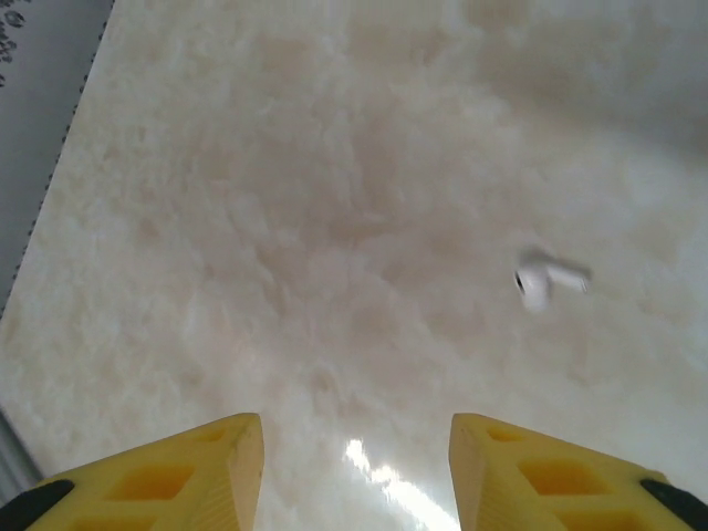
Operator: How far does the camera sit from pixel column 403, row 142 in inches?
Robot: Depth: 10.1 in.
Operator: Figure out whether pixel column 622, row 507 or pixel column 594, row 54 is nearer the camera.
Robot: It's pixel column 622, row 507.
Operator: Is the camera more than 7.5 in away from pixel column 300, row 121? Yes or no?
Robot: yes
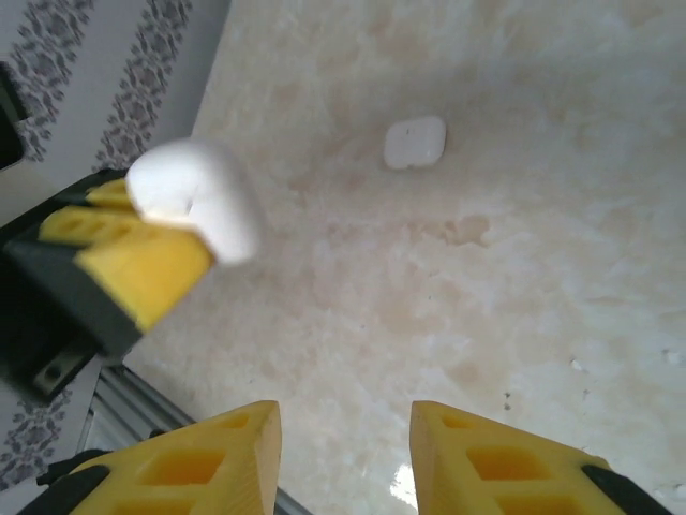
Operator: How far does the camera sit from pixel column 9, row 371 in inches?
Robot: Depth: 6.4 in.
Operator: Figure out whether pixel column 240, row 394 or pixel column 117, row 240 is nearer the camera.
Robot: It's pixel column 117, row 240.
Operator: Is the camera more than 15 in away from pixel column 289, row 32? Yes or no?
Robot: yes
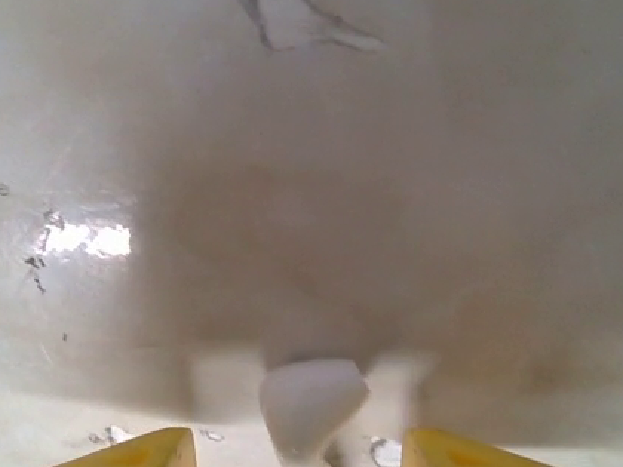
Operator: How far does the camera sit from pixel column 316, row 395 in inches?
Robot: Depth: 3.5 in.
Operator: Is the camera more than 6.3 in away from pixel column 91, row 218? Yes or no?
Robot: no
